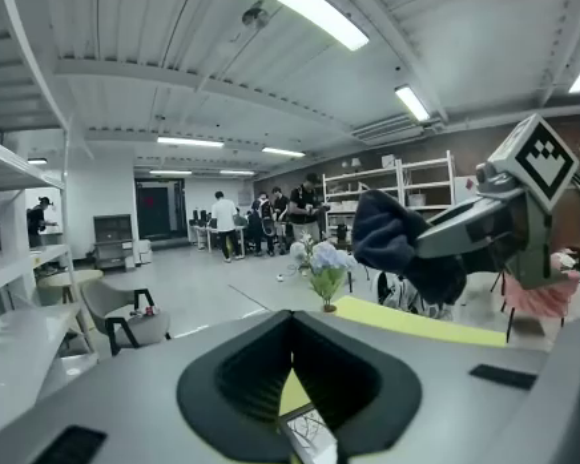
Range to the cloth at <395, 230>, in meters?
0.19 m
Find the distance between pixel <194, 115> and the camera. Answer in meters.
2.91 m
Calculate the distance from the cloth at <395, 230> to pixel <452, 213>. Answer in meters.
0.09 m
Farther one, pixel <467, 251> or pixel <390, 176>?
pixel <390, 176>
Work out how far pixel <248, 141> is from pixel <208, 64>. Answer in meters.
2.78 m
How far off is pixel <248, 141> from whoever took this picture, in meters?
4.52 m
Am I right that pixel <208, 64> is closer to the camera than pixel <323, 107>, or not? Write 1 for yes and 0 for no.
1
